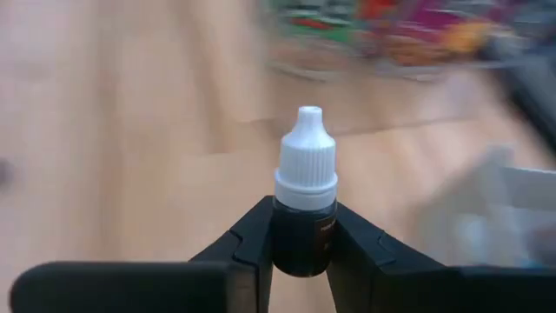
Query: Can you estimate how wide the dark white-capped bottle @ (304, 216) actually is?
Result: About 0.017 metres across.
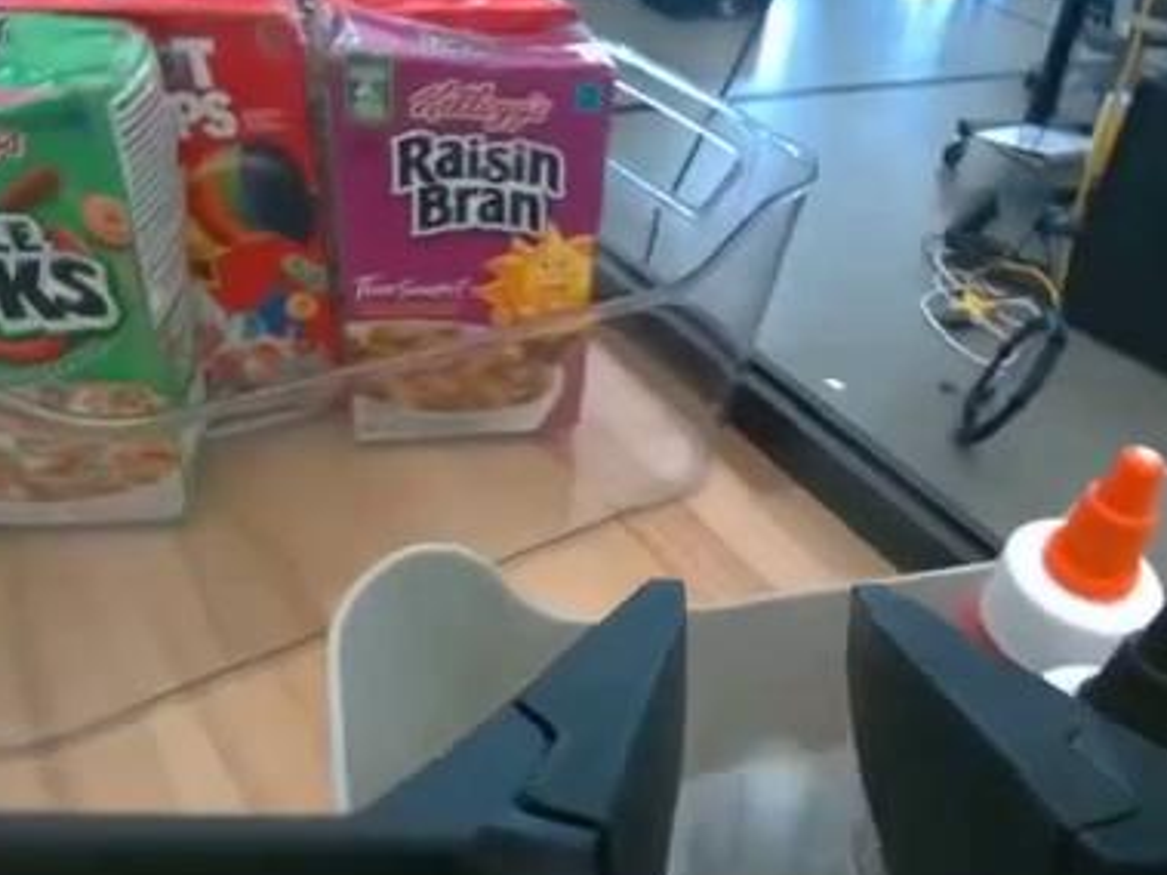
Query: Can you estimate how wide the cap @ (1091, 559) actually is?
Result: About 0.013 metres across.
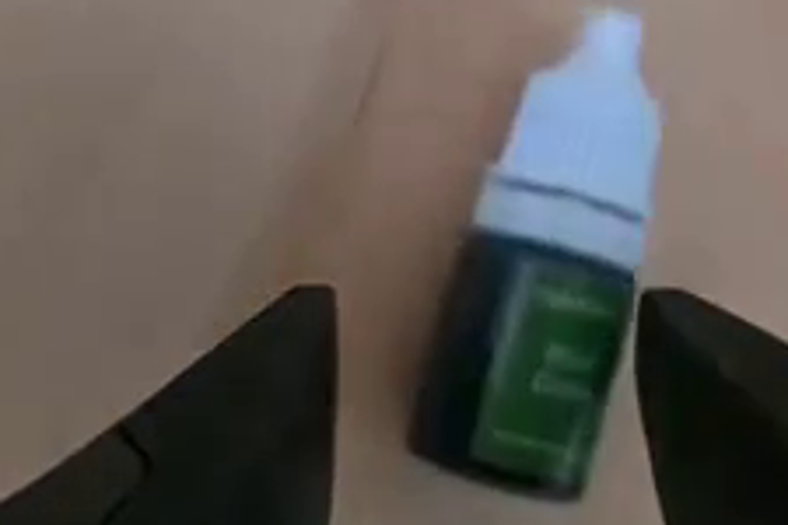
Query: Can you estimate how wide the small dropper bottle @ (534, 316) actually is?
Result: About 0.017 metres across.
